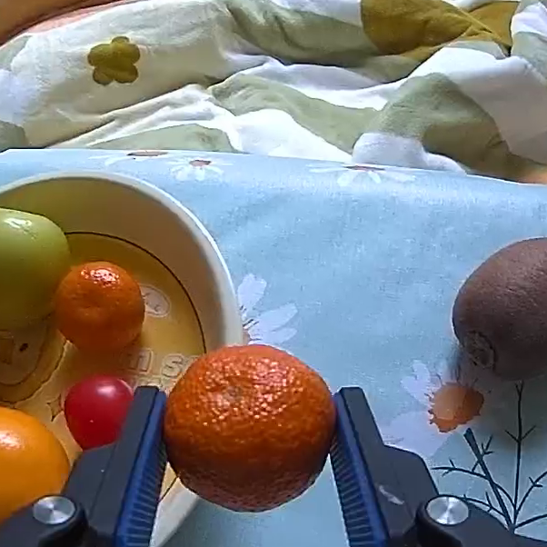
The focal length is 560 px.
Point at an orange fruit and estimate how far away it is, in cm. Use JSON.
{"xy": [250, 413], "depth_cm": 10.4}
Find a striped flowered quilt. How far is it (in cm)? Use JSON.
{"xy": [331, 3], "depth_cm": 59.0}
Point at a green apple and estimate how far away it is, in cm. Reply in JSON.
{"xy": [13, 257], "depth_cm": 22.1}
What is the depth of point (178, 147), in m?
0.511
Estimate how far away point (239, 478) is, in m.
0.103
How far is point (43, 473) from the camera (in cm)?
17.5
